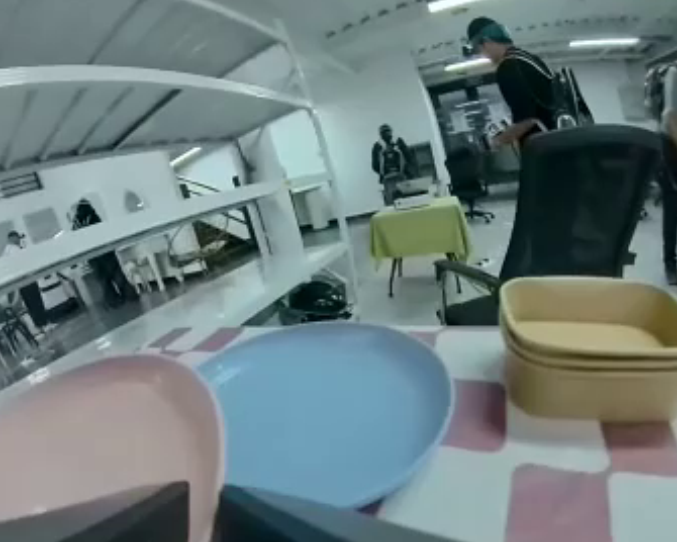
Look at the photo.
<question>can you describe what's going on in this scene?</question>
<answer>two plates, one pink and one blue, sit on a checkered tablecloth beside some stacked tan containers. behind them is a bright room with white shelving, a black office chair and a small table with a yellow-green cloth. several people are standing around in the background.</answer>
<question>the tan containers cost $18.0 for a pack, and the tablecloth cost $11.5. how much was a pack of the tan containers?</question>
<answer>$18.0</answer>
<question>Where along the depth axis is the blue plate at (x=316, y=411), counting from the camera?</question>
<answer>roughly 25.1 cm</answer>
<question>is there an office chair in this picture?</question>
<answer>yes, a black one</answer>
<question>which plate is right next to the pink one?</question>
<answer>the blue plate</answer>
<question>is the camera less than 50 cm away from point (x=384, y=439)
Reply YES or NO.</question>
<answer>YES</answer>
